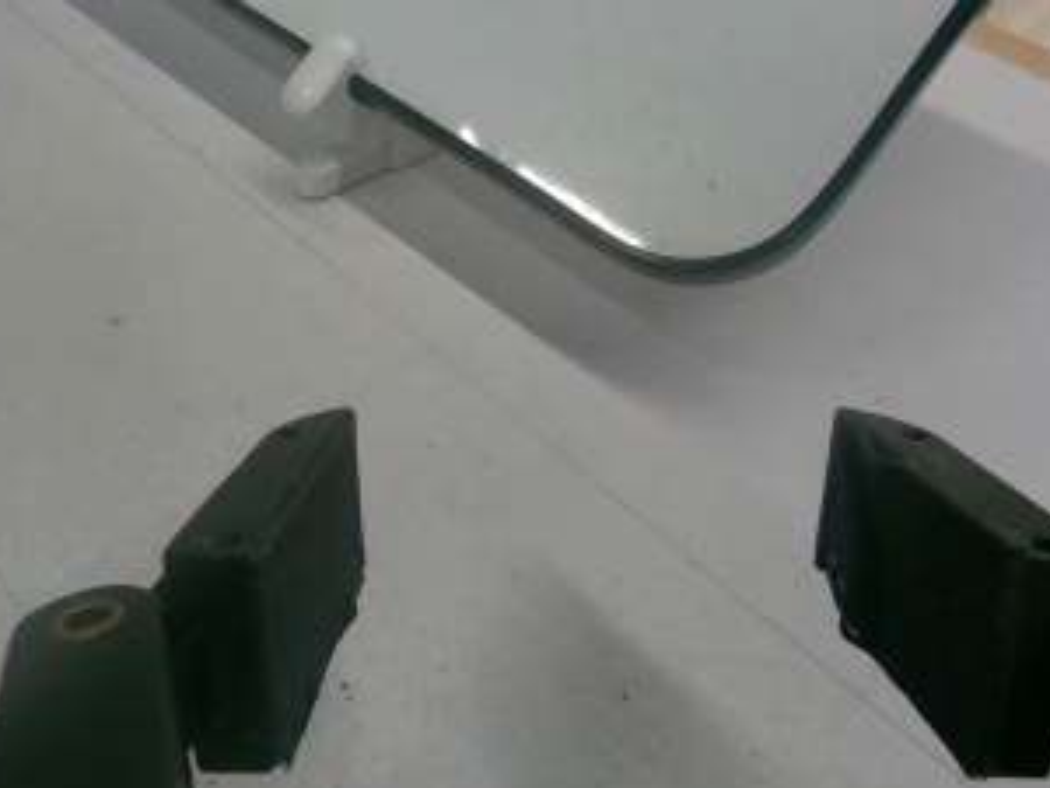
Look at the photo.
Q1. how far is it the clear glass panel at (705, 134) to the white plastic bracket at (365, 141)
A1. 3.6 in.

